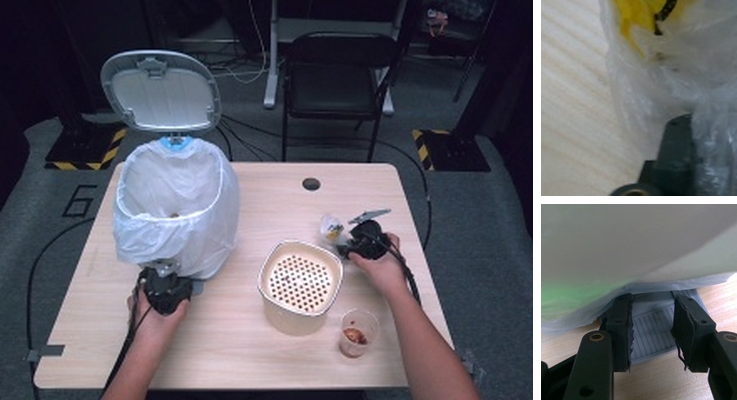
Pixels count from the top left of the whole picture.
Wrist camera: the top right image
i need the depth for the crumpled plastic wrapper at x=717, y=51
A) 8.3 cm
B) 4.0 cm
A)
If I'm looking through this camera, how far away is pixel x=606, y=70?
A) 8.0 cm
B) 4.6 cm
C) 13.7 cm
C)
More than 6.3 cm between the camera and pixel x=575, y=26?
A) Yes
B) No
A)
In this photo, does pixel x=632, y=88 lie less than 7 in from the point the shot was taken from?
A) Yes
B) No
A)
